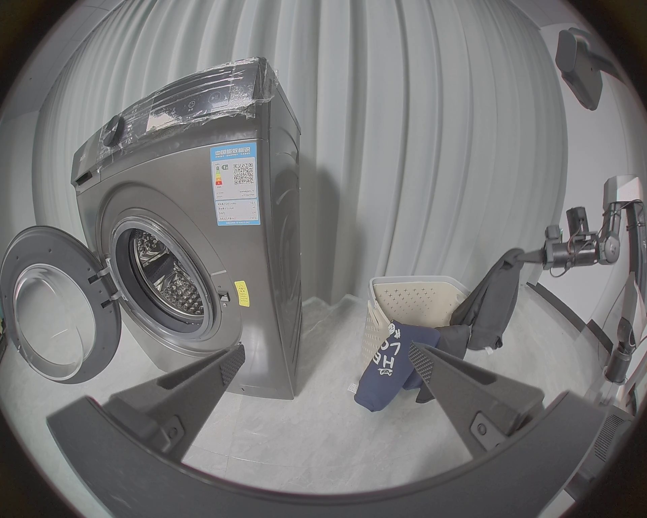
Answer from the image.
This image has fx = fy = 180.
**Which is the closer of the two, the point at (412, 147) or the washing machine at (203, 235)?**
washing machine at (203, 235)

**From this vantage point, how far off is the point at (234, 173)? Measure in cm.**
20.6

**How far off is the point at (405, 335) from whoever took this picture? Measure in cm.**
36.9

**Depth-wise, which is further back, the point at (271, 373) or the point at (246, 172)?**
point at (271, 373)

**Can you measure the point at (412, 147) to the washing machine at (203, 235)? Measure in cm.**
89.9

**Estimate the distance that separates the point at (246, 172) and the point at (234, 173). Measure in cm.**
1.7

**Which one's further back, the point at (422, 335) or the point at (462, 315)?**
point at (462, 315)

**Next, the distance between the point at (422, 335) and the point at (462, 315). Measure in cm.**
21.4

